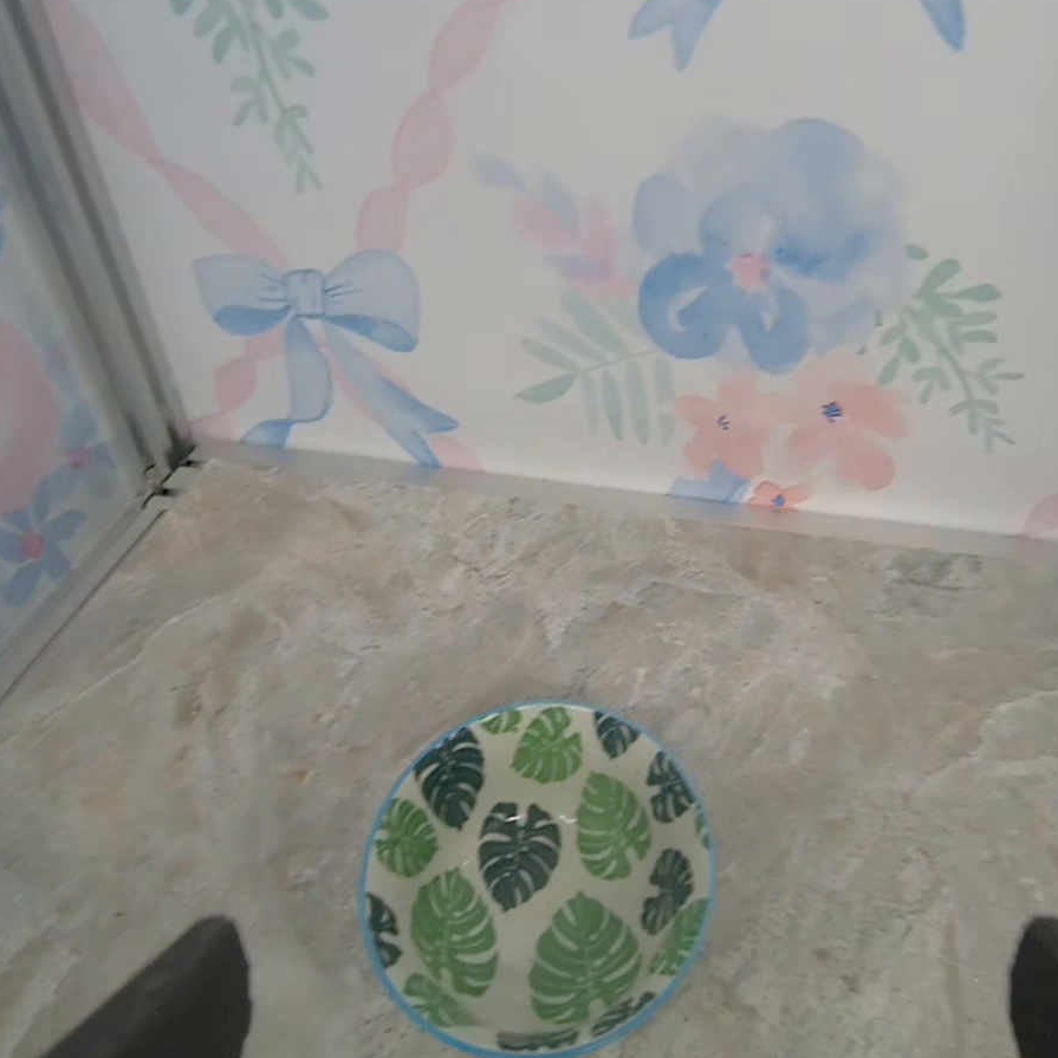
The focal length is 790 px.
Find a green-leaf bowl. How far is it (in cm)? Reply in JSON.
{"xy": [539, 882], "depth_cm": 31.8}
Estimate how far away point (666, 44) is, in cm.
39.1
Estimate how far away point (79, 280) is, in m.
0.465
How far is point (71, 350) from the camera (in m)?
0.490
